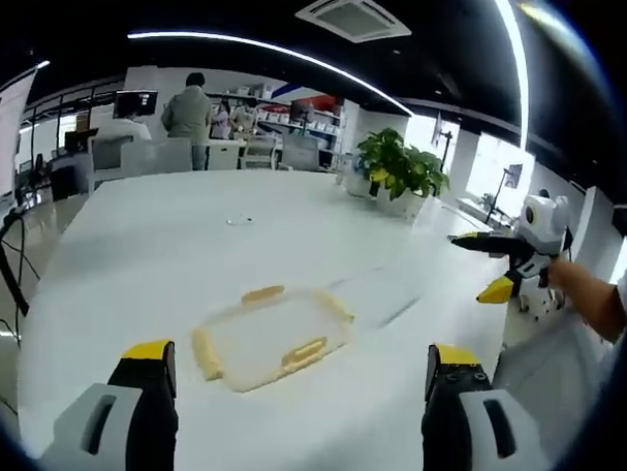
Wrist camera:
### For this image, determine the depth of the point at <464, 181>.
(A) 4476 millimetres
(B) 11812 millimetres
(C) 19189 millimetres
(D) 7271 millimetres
(A)

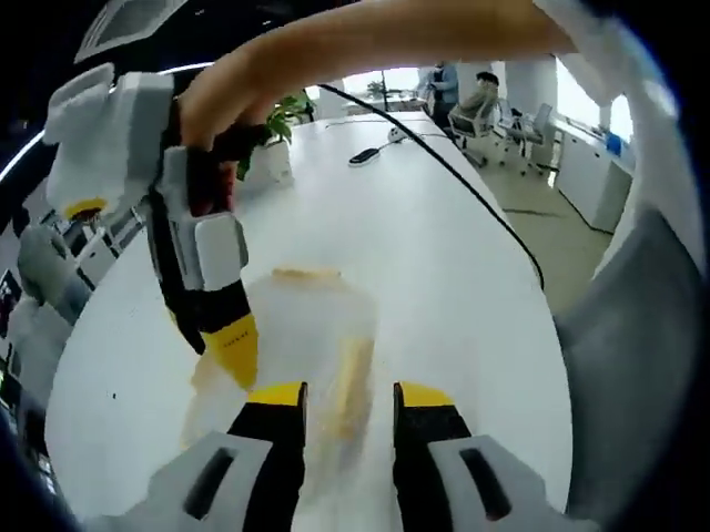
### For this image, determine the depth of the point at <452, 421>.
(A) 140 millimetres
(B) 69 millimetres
(B)

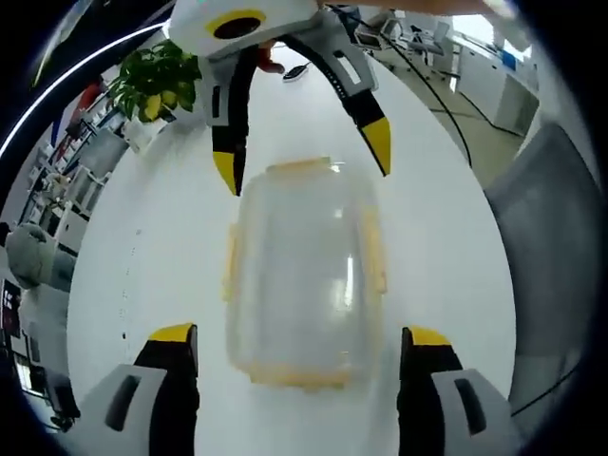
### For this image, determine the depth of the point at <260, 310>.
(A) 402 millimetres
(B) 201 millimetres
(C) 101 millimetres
(B)

